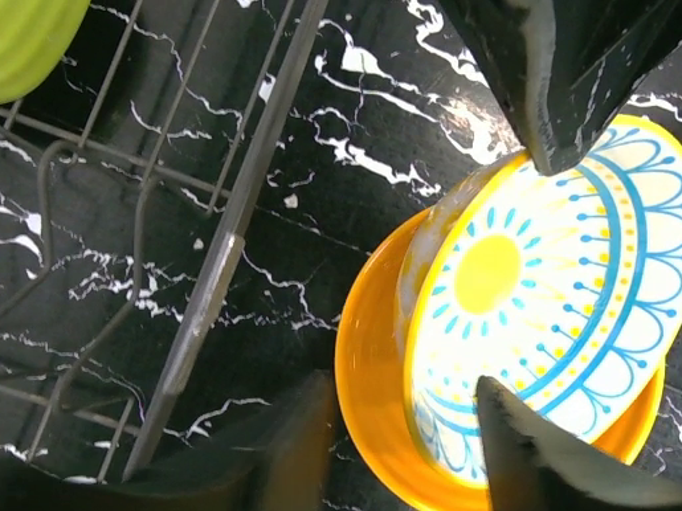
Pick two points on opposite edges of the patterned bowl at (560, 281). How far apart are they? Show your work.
True span ~ 12.1 cm
Opposite edges: (459, 477), (647, 122)
Span in the image = sqrt((647 - 459)**2 + (477 - 122)**2) = 402 px
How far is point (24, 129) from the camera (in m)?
0.238
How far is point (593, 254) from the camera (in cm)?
19.5
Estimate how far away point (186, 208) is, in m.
0.246
